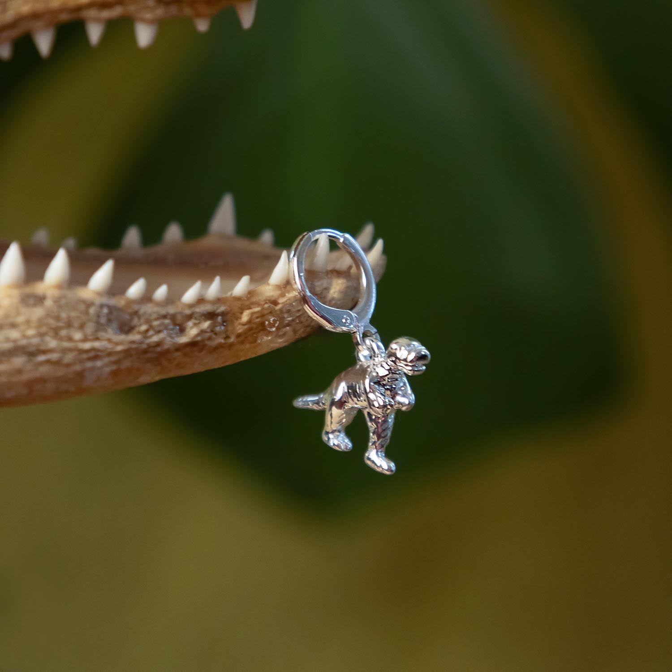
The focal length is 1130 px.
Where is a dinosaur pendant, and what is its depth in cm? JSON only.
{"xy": [372, 359], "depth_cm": 12.2}
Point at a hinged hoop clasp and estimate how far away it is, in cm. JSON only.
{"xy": [331, 313], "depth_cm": 12.2}
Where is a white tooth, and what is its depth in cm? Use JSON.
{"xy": [224, 217], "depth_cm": 15.4}
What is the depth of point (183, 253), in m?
0.147
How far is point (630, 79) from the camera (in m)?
0.202
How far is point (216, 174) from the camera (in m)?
0.194
